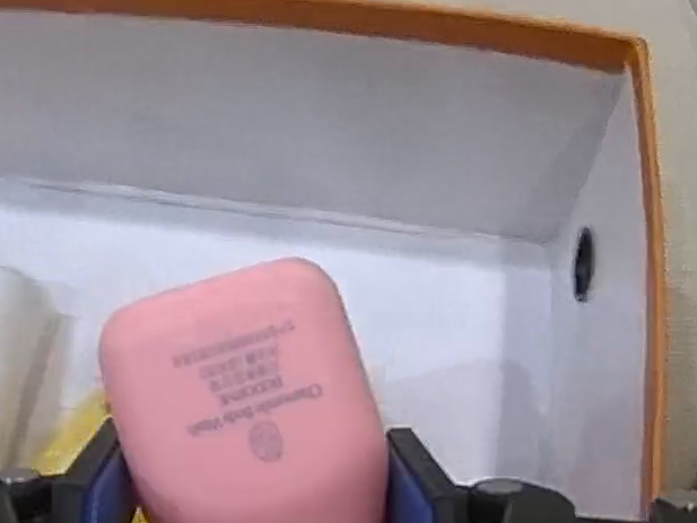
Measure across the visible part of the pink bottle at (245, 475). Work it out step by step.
Physical span ≈ 3.6 cm
Opposite edges: (143, 507), (383, 434)
Apparent span = √((383 - 143)² + (507 - 434)²) = 251 px
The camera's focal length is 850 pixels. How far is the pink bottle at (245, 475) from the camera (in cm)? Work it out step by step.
Distance = focal length × physical span / apparent span = 850 × 3.6 / 251 = 12.2 cm
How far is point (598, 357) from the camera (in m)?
0.214
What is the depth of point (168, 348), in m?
0.119
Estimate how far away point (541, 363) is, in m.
0.277
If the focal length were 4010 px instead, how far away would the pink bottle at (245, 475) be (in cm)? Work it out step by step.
Distance = focal length × physical span / apparent span = 4010 × 3.6 / 251 = 57.5 cm
